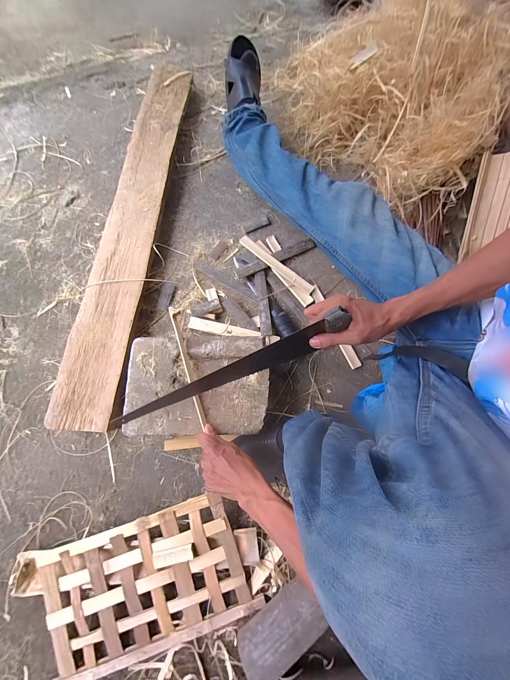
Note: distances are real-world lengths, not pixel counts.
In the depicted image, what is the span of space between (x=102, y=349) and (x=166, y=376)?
17.7cm

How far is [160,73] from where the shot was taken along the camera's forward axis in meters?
0.794

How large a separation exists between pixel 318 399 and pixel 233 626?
45.3cm

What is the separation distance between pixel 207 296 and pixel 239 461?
406mm

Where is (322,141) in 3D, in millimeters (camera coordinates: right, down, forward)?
(193, -573, 750)

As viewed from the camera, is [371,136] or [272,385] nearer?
[272,385]

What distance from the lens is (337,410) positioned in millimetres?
592

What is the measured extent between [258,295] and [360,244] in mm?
258

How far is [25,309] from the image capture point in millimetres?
659

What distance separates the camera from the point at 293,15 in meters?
1.009

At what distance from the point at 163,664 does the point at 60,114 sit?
1.413 meters

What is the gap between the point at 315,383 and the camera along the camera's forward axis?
61.1 centimetres

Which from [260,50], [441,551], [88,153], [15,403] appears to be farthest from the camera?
[260,50]

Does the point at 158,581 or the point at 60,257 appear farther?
the point at 60,257

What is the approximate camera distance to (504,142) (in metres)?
0.628

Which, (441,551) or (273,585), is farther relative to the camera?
(273,585)

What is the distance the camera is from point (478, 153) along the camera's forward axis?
631mm

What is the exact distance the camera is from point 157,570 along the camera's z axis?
48.2cm

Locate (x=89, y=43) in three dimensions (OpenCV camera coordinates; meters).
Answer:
(-0.598, -1.073, 0.942)

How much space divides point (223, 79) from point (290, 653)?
4.749ft

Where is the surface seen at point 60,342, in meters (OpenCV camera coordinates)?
(-0.483, 0.006, 0.646)

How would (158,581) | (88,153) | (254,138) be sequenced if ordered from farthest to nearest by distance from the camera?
(88,153) > (254,138) > (158,581)

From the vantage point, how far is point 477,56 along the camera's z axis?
601 mm
